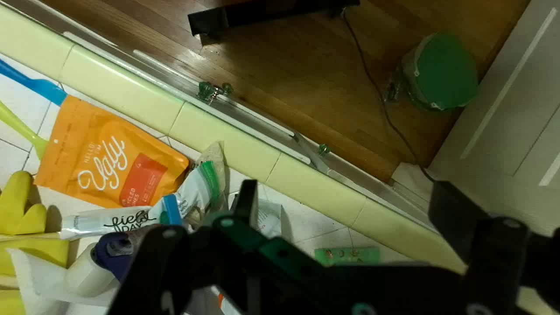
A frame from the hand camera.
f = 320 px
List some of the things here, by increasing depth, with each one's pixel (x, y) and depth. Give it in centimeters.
- yellow rubber glove: [14, 220], 42.4 cm
- blue plastic utensil: [47, 89], 43.0 cm
- green plastic utensil: [6, 116], 43.1 cm
- white bottle: [85, 278], 43.2 cm
- orange pouch: [93, 155], 43.4 cm
- yellow rubber glove: [55, 251], 44.6 cm
- green glass knob: [206, 89], 59.7 cm
- white door: [503, 151], 106.1 cm
- green bucket: [439, 74], 116.4 cm

